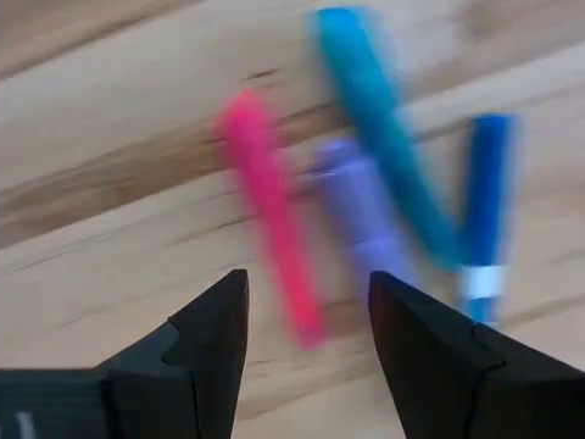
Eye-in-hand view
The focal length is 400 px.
* **depth at the spot at [194, 68] (cm):** 10
* **depth at the pink marker at [271, 214] (cm):** 12
* **depth at the spot at [425, 205] (cm):** 12
